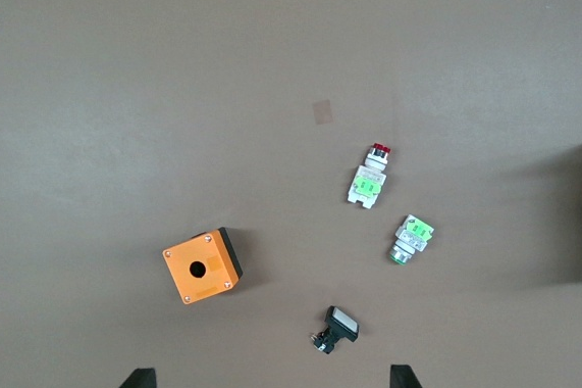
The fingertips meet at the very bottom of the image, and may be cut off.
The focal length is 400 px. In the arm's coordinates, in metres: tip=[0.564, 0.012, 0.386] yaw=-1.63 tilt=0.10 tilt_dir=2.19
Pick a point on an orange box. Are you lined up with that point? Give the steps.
Orange box: at (203, 264)
Spot straight below the gripper: (315, 228)
Error right in the picture ≈ -0.145 m
Error up in the picture ≈ -0.040 m
Picture right, in the arm's axes = (cos(yaw), sin(yaw)) = (cos(-1.63), sin(-1.63)) = (-0.059, -0.998)
Picture up, in the arm's axes = (-sin(yaw), cos(yaw)) = (0.998, -0.059)
Move = error right * picture right + error up * picture up = -0.145 * (-0.059, -0.998) + (-0.040) * (0.998, -0.059) = (-0.031, 0.147) m
New position = tip + move = (0.564, 0.012) + (-0.031, 0.147) = (0.533, 0.159) m
Distance to move = sqrt((-0.031)^2 + 0.147^2) = 0.150 m
Lined up (within 0.02 m)? 0.150 >= 0.02, so no
